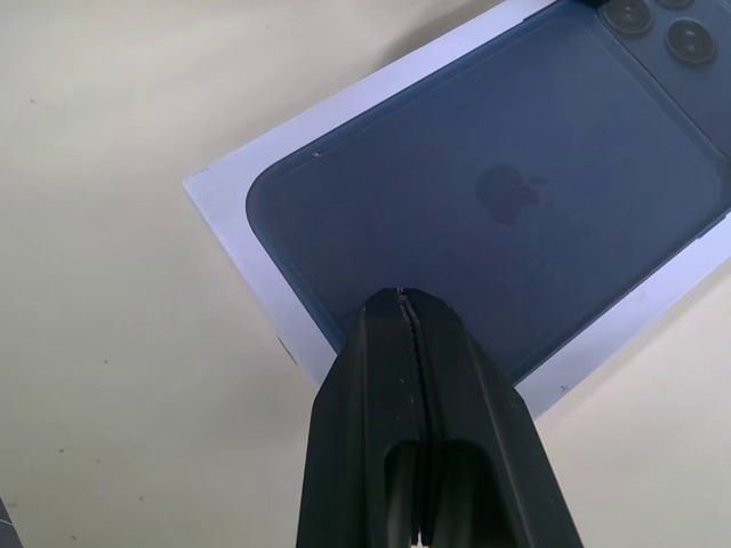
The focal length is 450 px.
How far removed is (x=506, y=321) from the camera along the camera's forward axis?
3.97 inches

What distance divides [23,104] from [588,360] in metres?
0.171

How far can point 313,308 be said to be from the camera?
96 millimetres

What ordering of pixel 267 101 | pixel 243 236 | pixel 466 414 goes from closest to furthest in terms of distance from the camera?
pixel 466 414 < pixel 243 236 < pixel 267 101

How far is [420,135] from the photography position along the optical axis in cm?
10.9

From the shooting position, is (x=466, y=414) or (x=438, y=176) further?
(x=438, y=176)

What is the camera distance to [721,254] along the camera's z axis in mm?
109

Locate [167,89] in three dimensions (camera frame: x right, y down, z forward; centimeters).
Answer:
(-5.8, -5.6, 13.6)

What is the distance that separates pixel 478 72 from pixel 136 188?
99 mm

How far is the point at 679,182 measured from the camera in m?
0.116

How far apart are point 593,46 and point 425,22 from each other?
54 millimetres

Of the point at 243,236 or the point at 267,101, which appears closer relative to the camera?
the point at 243,236

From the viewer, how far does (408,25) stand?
5.81 inches

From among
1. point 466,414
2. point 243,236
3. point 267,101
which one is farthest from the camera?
point 267,101

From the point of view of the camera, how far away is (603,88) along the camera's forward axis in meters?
0.121

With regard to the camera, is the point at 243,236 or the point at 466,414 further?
the point at 243,236

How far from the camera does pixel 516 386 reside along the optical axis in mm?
97

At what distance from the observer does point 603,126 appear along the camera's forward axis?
0.117 meters

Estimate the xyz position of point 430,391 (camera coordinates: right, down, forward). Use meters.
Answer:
(0.010, 0.017, 0.065)

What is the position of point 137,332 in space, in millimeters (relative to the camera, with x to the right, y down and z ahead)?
(-58, 16, 118)

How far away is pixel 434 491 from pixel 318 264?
2.07 inches
